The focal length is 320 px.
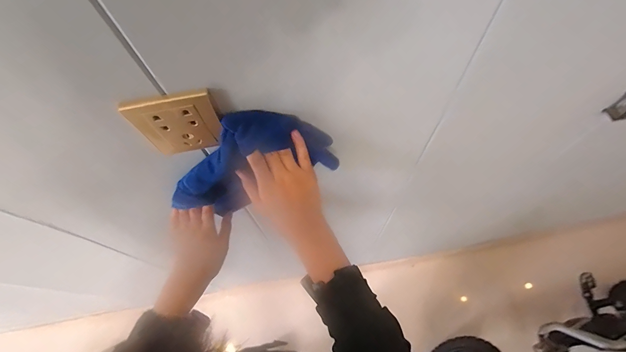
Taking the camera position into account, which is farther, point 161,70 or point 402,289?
point 402,289

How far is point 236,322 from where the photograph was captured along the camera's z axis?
1626 millimetres

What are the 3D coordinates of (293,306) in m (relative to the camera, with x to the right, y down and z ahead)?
(-0.097, 0.663, 1.619)

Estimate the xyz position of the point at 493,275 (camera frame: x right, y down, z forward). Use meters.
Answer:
(0.761, 0.419, 1.343)

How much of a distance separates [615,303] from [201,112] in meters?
1.47

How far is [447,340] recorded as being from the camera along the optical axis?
4.146 ft

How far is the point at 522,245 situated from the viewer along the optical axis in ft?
4.55

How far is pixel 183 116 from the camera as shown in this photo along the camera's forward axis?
32.3 centimetres

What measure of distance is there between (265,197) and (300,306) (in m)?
1.37

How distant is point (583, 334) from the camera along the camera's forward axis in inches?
38.37

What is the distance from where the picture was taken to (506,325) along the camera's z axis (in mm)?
1361

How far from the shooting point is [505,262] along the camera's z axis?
53.57 inches

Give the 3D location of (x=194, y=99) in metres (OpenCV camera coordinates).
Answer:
(-0.114, -0.074, 0.306)

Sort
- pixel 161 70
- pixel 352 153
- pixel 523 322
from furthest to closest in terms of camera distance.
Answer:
pixel 523 322 > pixel 352 153 > pixel 161 70

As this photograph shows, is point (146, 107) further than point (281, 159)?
No

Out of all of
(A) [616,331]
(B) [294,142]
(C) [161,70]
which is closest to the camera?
(C) [161,70]

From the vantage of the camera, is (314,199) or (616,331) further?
(616,331)

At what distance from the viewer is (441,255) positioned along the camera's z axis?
139.9cm

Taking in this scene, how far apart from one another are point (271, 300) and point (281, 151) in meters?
1.45

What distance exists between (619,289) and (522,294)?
0.37 metres

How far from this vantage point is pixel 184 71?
0.30m

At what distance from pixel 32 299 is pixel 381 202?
789mm

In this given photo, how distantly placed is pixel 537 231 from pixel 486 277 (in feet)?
1.02
